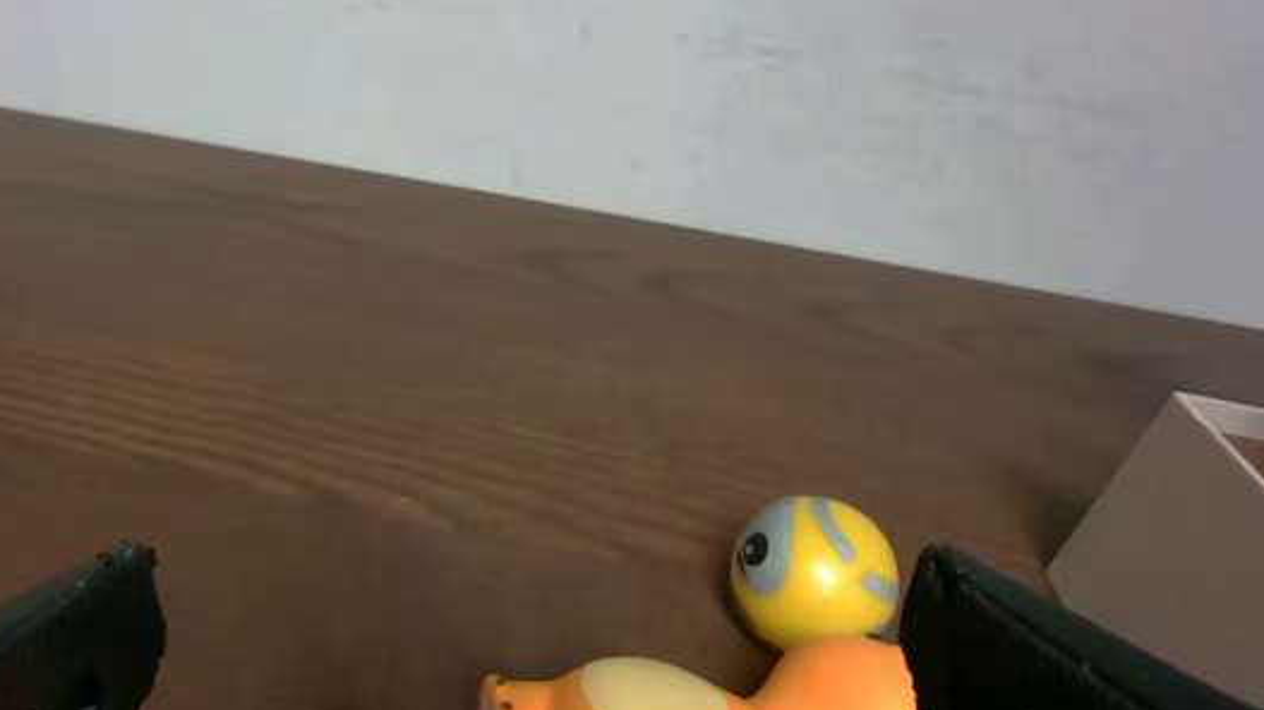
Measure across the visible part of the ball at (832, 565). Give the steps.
Real size ~ 5.6 cm
Opposite edges: (733, 582), (894, 555)
Apparent size = sqrt((894 - 733)**2 + (582 - 555)**2) = 163 px
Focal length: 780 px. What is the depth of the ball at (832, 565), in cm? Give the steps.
Depth = focal length * real size / apparent size = 780 * 5.6 / 163 = 26.8 cm
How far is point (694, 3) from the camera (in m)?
0.531
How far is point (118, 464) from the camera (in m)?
0.331
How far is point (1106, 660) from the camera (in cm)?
6.7
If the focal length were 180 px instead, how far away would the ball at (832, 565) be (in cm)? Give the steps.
Depth = focal length * real size / apparent size = 180 * 5.6 / 163 = 6.2 cm
